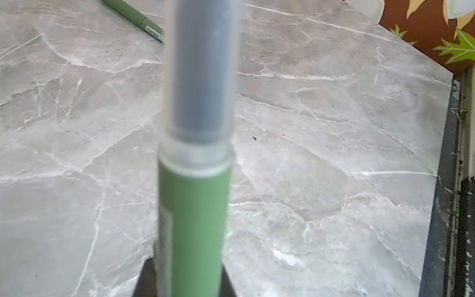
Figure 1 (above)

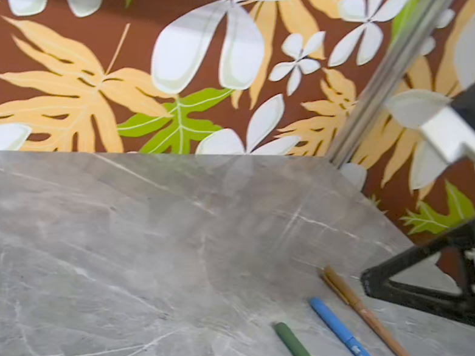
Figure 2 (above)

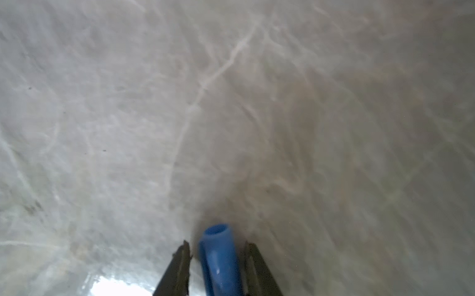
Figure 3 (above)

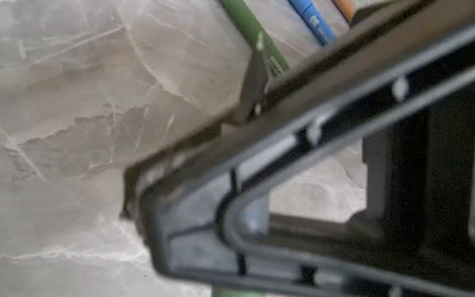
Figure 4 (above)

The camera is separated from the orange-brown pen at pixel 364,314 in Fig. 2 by 52.9 centimeters.
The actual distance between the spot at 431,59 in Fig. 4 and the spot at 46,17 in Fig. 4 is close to 22.4 centimeters.
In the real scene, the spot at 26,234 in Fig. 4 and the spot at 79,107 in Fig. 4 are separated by 7.2 centimeters, point to point.
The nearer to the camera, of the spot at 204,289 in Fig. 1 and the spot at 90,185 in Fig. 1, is the spot at 204,289 in Fig. 1.
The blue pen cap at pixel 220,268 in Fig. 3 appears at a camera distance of 8.8 centimeters.
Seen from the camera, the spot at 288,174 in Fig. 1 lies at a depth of 34.9 centimeters.
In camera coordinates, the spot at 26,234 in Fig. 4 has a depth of 17.7 centimeters.
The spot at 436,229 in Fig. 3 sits 9.9 centimeters from the camera.
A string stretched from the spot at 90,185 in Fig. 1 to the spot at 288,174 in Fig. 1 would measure 17.2 centimeters.
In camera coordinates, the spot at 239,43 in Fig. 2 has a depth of 62.2 centimeters.
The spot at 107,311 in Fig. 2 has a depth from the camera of 37.1 centimeters.
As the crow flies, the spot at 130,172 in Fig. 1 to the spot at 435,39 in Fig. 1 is 58.5 centimeters.
